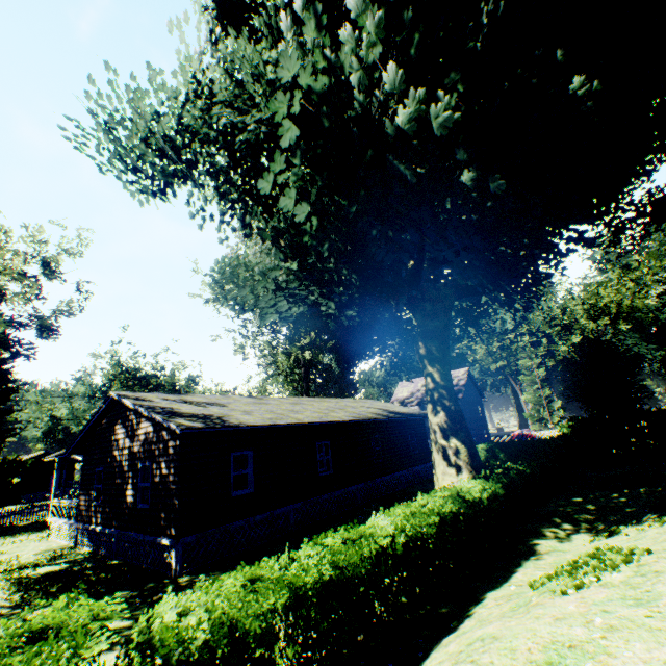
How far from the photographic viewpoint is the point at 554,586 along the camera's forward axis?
492 cm

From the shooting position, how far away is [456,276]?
9.12 m

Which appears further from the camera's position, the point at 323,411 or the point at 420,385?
the point at 420,385

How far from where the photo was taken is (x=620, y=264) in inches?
2704

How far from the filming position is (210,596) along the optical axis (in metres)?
4.75

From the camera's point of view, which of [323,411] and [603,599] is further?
[323,411]

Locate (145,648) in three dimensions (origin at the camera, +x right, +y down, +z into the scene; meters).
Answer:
(-2.10, 3.53, 3.72)

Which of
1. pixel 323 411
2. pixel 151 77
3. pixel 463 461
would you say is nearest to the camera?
pixel 151 77

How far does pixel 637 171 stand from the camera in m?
17.8

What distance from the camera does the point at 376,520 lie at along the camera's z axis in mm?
7473

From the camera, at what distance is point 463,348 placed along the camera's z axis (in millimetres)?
79875

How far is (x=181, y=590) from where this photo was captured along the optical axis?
933 cm

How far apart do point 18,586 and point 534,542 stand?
54.5ft

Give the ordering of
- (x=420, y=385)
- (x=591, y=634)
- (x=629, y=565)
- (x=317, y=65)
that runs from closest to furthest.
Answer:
(x=591, y=634), (x=629, y=565), (x=317, y=65), (x=420, y=385)

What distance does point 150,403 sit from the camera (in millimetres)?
13789

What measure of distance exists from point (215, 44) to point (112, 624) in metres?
15.2

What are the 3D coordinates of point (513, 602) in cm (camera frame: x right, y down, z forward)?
(301, 448, 555)

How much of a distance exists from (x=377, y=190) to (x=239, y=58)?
4.62 meters

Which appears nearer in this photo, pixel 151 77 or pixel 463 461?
pixel 151 77

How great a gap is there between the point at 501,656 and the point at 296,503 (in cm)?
1237

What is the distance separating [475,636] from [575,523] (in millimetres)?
8832

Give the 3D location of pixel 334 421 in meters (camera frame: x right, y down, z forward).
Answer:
(0.08, 4.42, 16.53)

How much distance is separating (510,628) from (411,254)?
11.8 meters
